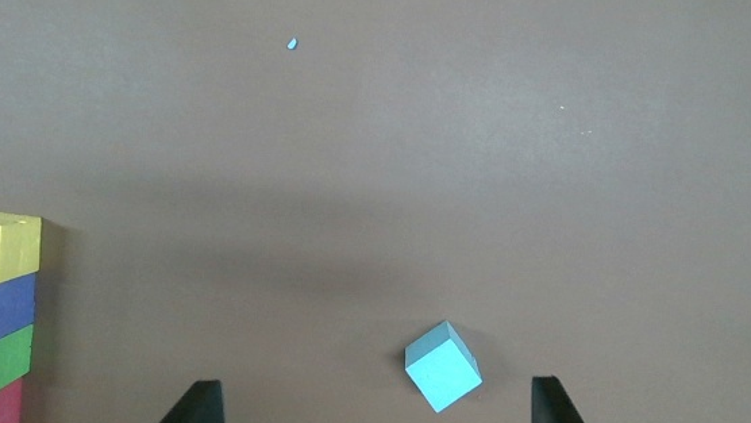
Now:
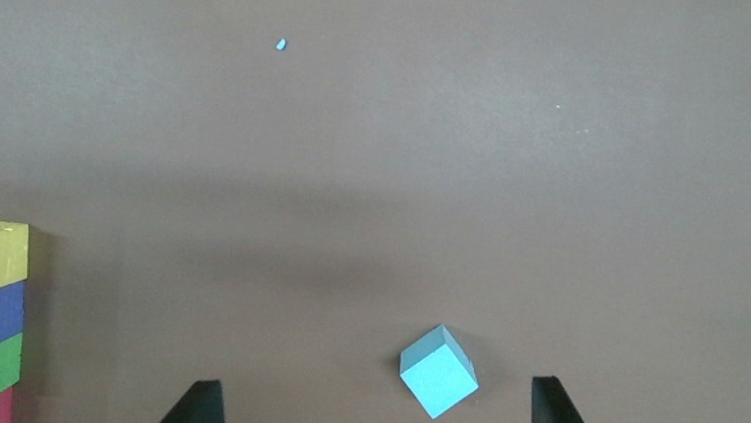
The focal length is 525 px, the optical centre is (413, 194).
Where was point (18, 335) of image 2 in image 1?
[29, 327]
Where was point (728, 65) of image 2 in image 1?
[730, 69]
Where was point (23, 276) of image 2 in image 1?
[35, 268]
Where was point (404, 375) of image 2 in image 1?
[409, 369]
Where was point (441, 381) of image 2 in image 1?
[445, 376]
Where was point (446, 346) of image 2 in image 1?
[450, 341]
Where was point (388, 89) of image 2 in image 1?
[396, 89]
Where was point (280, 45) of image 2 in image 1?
[291, 44]
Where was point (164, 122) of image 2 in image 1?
[176, 118]
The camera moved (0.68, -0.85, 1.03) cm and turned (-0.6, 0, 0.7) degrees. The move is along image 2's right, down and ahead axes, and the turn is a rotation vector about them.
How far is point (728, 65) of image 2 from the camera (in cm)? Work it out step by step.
In image 1: (730, 69)
Lens distortion: small
Corrected for the turn = (730, 69) rotated by (0.6, 0, -0.7) degrees = (729, 59)
Parallax in y = 59 - 65 = -6 px, too small to triangulate
Depth by eye ≈ 55.7 cm
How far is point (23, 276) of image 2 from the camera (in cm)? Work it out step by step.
In image 1: (35, 268)
Lens distortion: small
Corrected for the turn = (35, 268) rotated by (0.6, 0, -0.7) degrees = (36, 267)
Parallax in x = 36 - 23 = 13 px
Pixels from centre = 36 - 413 = -377 px
Depth = (focal length * move right - pixels from centre * move ahead) / parallax = (525 * 0.68 - (-377) * 1.03) / 13 = (357 - (-388.31)) / 13 = 745.31 / 13 = 57.3 cm
